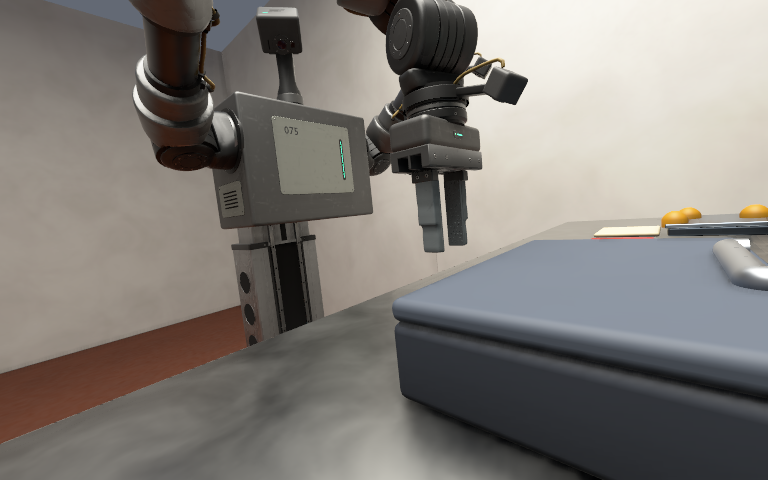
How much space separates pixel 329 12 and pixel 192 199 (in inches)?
92.83

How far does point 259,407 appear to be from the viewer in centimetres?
16.4

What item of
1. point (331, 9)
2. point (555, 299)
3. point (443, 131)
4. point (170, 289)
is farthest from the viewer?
point (170, 289)

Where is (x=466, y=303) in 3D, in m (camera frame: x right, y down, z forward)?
(0.036, 0.027, 0.135)

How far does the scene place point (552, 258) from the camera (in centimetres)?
21.1

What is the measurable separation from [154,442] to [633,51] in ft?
5.78

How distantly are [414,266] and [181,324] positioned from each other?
8.686 feet

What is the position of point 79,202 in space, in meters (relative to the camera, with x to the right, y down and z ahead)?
(-2.693, -0.332, 2.772)

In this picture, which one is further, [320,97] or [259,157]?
[320,97]

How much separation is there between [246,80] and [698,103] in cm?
365.5

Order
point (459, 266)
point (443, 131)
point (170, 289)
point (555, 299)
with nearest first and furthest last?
point (555, 299) < point (443, 131) < point (459, 266) < point (170, 289)

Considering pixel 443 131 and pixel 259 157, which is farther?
pixel 259 157

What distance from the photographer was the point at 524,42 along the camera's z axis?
1495 mm

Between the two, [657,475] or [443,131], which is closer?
[657,475]

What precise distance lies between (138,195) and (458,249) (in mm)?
3141

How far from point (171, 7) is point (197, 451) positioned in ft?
1.38

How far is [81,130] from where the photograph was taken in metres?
2.79

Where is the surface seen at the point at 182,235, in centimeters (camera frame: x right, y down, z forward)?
(-215.7, -4.8, 335.5)

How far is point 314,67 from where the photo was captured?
2.61 meters

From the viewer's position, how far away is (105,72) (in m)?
2.91

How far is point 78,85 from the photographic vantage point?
9.113 feet

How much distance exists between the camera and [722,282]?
129 mm

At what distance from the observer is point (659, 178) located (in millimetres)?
1241
